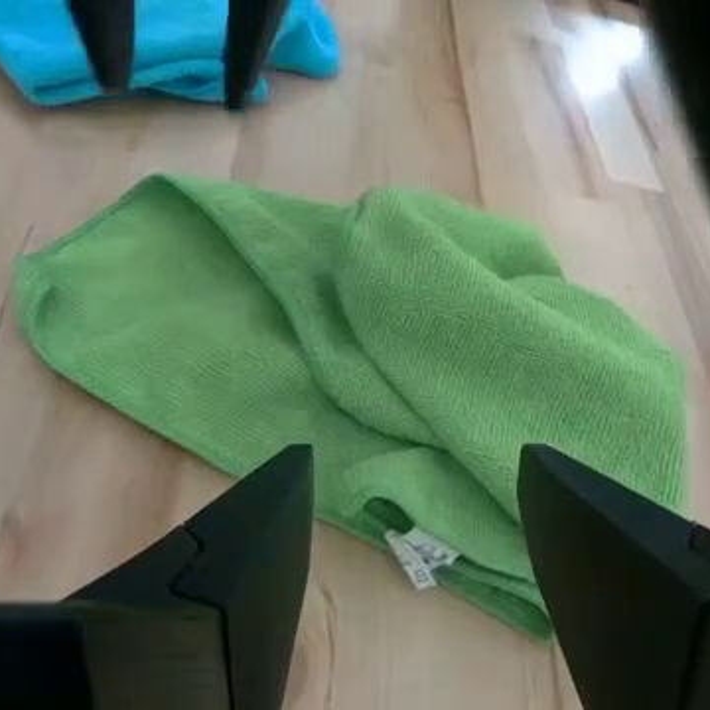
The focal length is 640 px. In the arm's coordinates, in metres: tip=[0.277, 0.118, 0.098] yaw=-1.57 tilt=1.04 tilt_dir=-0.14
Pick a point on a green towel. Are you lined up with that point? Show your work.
Green towel: at (371, 373)
Where the gripper would land, going straight down: (308, 648)
Gap right in the picture ≈ 0.015 m
Gap up in the picture ≈ 0.093 m
Picture right, in the arm's axes = (cos(yaw), sin(yaw)) = (cos(-1.57), sin(-1.57)) = (0.001, -1.000)
Picture up, in the arm's axes = (-sin(yaw), cos(yaw)) = (1.000, 0.001)
Move = gap right × picture right + gap up × picture up = 0.015 × (0.001, -1.000) + 0.093 × (1.000, 0.001) = (0.093, -0.015) m
New position = tip + move = (0.277, 0.118) + (0.093, -0.015) = (0.370, 0.103) m
Distance to move = √(0.093² + (-0.015)²) = 0.094 m
Lined up (within 0.02 m)? 0.094 ≥ 0.02, so no
